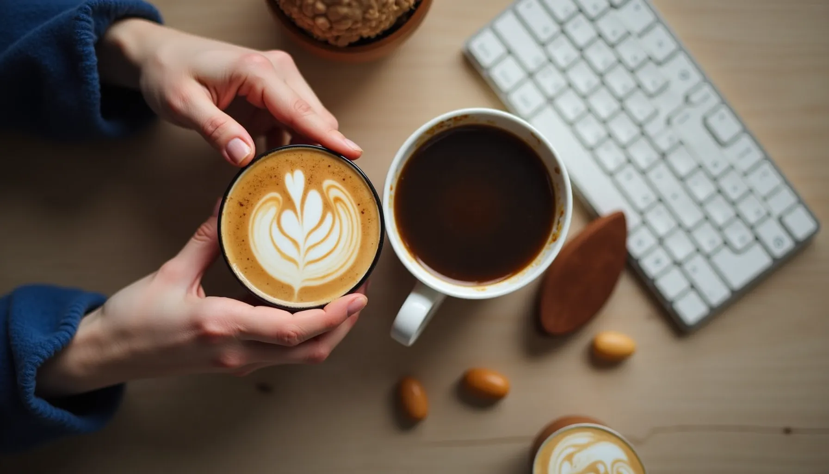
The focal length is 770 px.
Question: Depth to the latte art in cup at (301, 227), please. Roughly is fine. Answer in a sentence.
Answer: The depth of the latte art in cup at (301, 227) is 34 centimetres.

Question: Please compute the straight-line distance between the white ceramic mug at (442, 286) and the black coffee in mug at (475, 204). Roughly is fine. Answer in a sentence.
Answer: A straight line from the white ceramic mug at (442, 286) to the black coffee in mug at (475, 204) would be 5 centimetres long.

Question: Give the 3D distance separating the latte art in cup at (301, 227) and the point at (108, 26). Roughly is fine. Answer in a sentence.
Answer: The actual distance between the latte art in cup at (301, 227) and the point at (108, 26) is close to 14 centimetres.

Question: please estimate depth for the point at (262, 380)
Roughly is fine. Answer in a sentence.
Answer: In camera coordinates, the point at (262, 380) has a depth of 42 centimetres.

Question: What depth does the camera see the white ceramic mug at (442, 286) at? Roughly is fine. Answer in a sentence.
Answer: From where the picture was taken, the white ceramic mug at (442, 286) is about 36 centimetres away.

